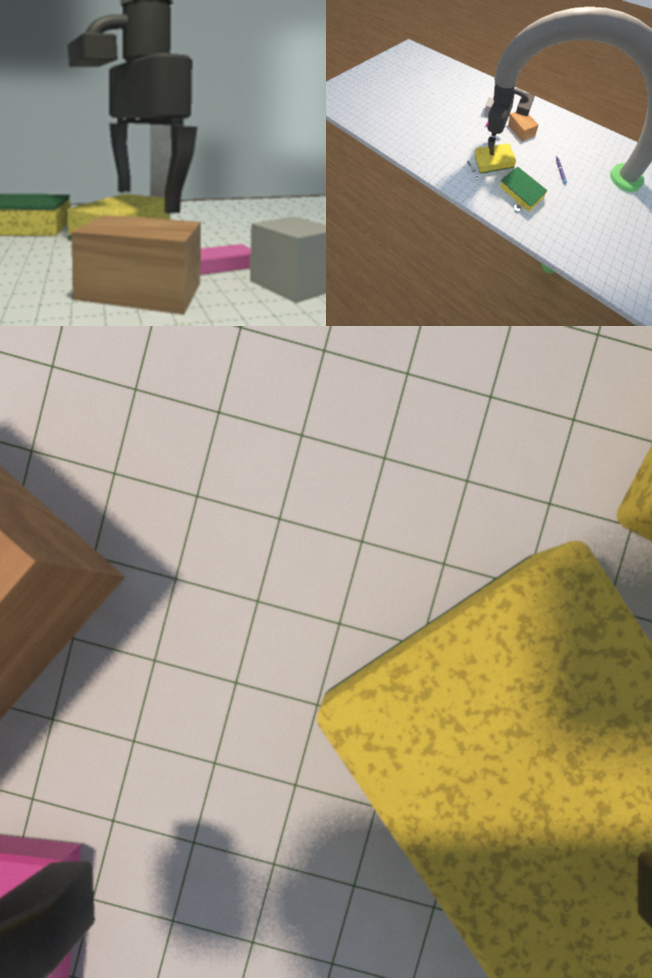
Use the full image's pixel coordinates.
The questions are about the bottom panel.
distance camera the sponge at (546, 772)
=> 142 millimetres.
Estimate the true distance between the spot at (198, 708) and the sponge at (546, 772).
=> 90 millimetres.
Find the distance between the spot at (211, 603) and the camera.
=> 179 millimetres.
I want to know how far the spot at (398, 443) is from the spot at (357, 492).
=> 16 millimetres.
